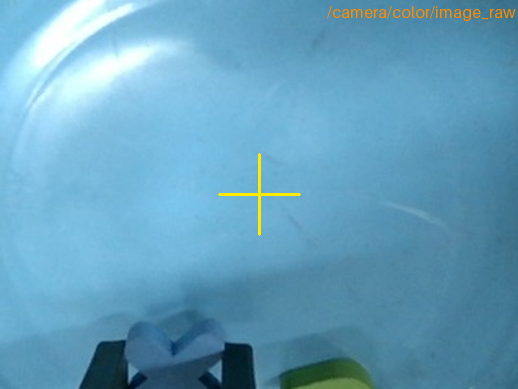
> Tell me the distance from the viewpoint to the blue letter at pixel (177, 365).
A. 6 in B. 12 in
A
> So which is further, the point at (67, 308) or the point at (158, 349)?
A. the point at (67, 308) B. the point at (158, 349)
A
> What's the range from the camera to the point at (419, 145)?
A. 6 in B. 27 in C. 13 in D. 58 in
A
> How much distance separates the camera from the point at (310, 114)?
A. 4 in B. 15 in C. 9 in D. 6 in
D
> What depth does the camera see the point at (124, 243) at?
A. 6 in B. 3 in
A
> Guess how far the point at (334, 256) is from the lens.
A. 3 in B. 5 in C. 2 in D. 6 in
D
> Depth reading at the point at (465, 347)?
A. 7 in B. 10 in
A
